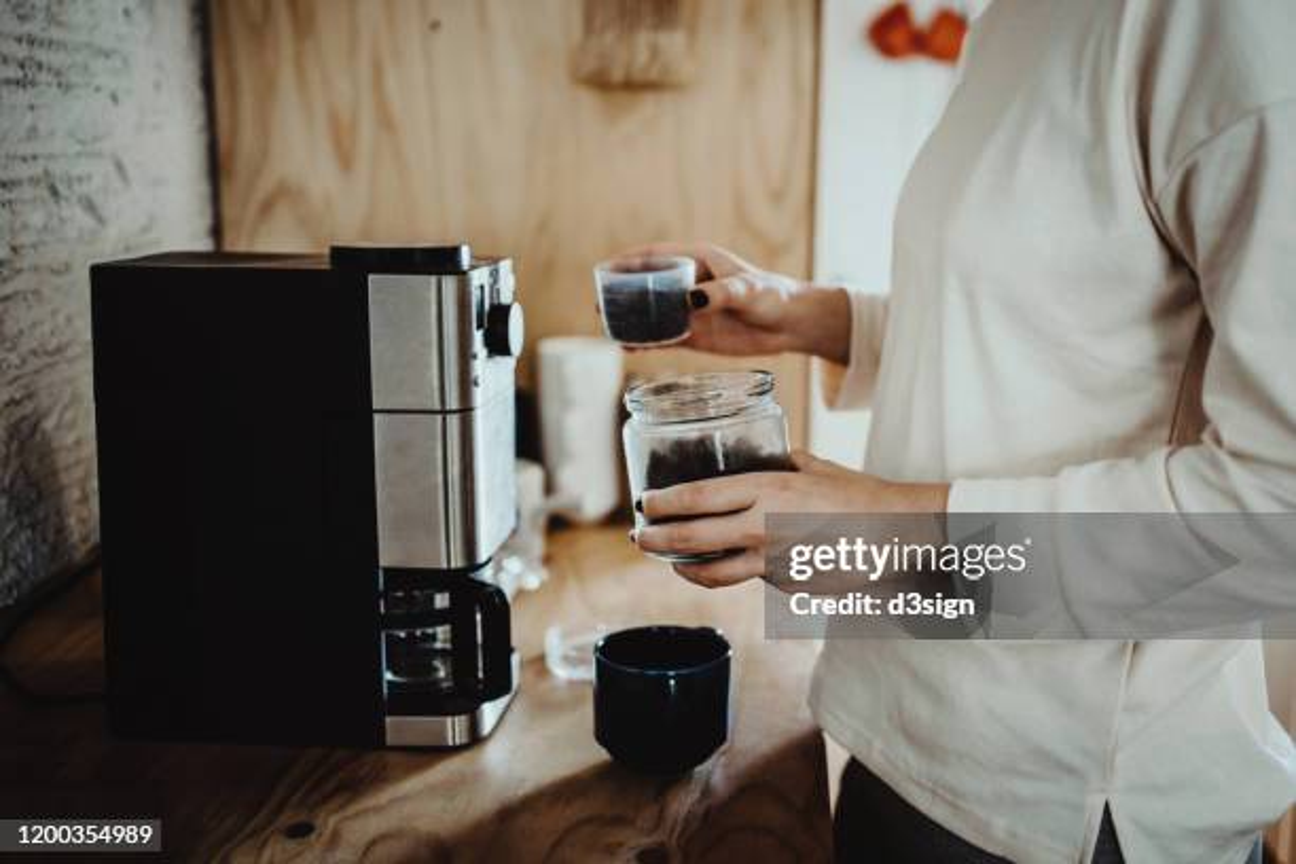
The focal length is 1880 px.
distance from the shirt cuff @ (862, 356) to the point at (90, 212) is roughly 0.63 m
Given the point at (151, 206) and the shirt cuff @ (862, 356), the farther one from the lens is the point at (151, 206).
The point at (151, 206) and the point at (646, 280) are 0.53 m apart.
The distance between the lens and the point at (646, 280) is 1.35 m.
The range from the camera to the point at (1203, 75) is 0.98 m.
